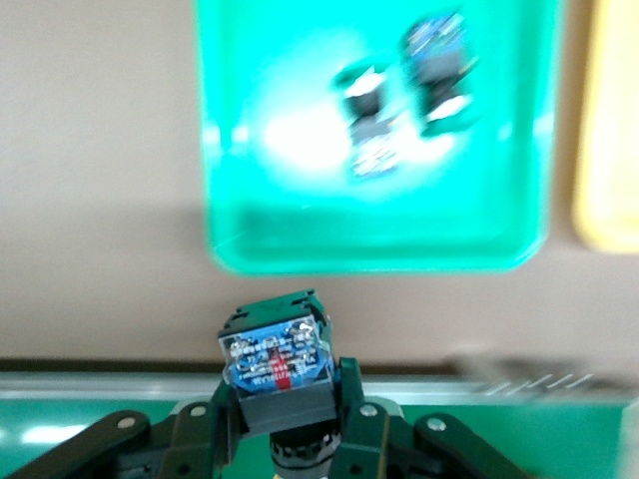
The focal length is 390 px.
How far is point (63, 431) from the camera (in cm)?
26.4
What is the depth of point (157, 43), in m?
0.289
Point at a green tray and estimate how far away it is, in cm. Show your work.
Location: (460, 207)
Opposite edges: (202, 137), (552, 137)
Apparent size = 552 - 202 = 350 px
True size ≈ 25.4 cm
Depth = focal length × true size / apparent size = 390 × 25.4 / 350 = 28.3 cm
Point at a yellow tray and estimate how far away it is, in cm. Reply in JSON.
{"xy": [606, 195], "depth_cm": 31.1}
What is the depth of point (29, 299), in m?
0.323
